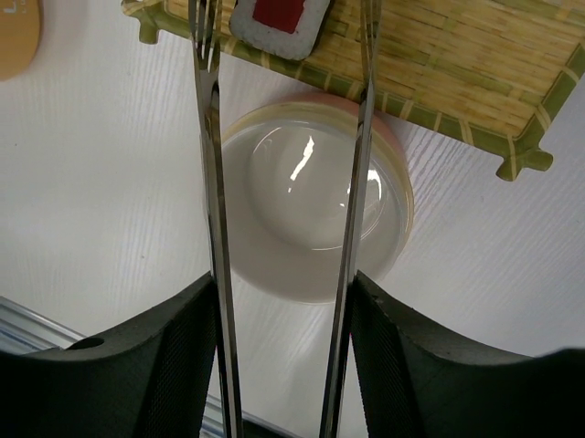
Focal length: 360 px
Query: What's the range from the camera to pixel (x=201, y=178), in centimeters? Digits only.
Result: 25.3
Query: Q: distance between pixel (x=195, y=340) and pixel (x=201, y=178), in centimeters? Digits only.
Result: 17.4
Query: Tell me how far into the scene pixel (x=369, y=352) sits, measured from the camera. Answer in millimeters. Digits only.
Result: 98
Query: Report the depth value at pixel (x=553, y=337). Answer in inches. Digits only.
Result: 9.7
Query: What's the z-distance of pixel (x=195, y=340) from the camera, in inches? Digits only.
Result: 3.7
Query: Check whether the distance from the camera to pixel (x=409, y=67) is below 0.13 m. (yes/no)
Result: no
